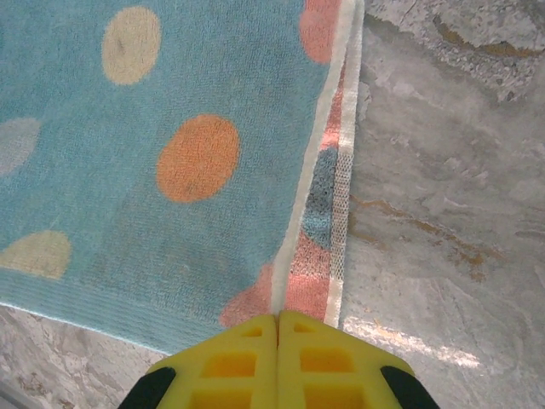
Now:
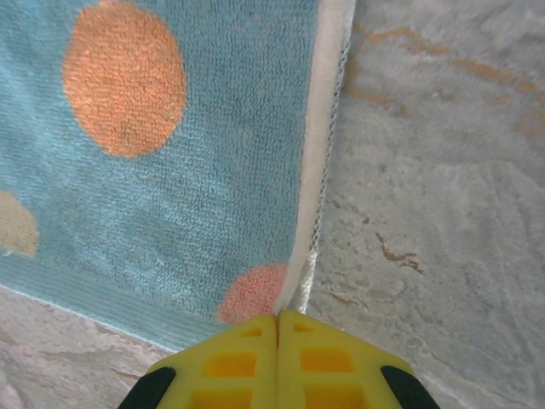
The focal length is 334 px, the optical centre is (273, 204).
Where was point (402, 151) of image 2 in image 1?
[384, 269]
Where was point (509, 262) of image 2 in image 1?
[455, 339]
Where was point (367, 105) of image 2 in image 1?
[362, 241]
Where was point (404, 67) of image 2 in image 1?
[382, 222]
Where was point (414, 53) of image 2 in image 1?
[387, 214]
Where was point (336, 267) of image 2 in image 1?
hidden
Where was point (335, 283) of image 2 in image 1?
hidden
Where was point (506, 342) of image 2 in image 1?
[460, 391]
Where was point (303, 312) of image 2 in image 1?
hidden
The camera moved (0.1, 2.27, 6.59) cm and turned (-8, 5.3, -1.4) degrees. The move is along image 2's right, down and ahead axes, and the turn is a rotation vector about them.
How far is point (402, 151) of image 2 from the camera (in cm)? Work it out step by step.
Match in image 1: (384, 269)
Lens distortion: small
Without the rotation = (384, 269) rotated by (8, -5.3, 1.4) degrees = (348, 223)
Parallax in y = 223 - 151 = 72 px
Pixels from centre = 223 - 204 = 19 px
Depth = (focal length × move down - pixels from centre × move ahead) / parallax = (334 × 2.27 - 19 × 6.59) / 72 = (758.18 - 125.21) / 72 = 632.97 / 72 = 8.8 cm
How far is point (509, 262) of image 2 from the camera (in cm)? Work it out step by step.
Match in image 1: (455, 339)
Lens distortion: small
Without the rotation = (455, 339) rotated by (8, -5.3, 1.4) degrees = (407, 286)
Parallax in x = 407 - 509 = -102 px
Pixels from centre = 407 - 273 = 134 px
Depth = (focal length × move right - pixels from centre × move ahead) / parallax = (334 × 0.1 - 134 × 6.59) / (-102) = (33.4 - 883.06) / (-102) = -849.66 / (-102) = 8.3 cm
